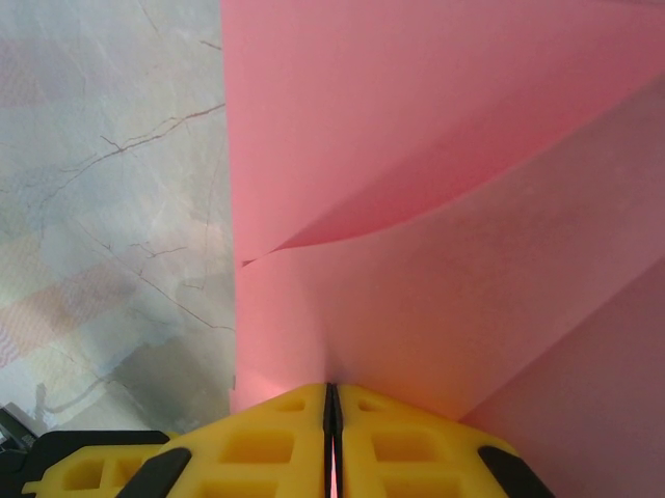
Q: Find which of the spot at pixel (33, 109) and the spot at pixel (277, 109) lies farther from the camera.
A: The spot at pixel (33, 109)
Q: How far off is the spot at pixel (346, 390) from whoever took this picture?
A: 8.4 cm
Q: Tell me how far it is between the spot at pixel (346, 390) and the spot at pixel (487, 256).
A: 4.2 cm
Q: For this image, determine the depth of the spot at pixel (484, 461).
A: 5.9 cm
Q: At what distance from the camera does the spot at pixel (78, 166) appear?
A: 11.6 cm
